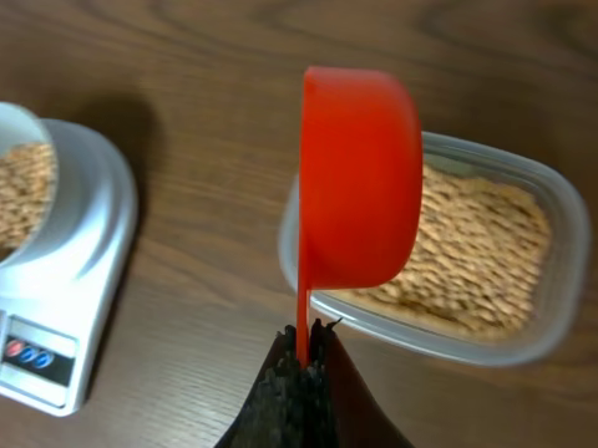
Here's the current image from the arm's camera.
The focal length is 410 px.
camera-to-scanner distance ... Can't see any scanner.
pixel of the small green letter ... Not in view.
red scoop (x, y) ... (x=360, y=176)
